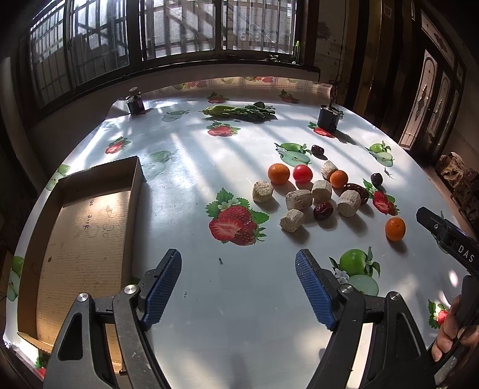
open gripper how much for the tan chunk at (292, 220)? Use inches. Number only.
1.2

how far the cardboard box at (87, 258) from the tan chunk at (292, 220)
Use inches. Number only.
10.5

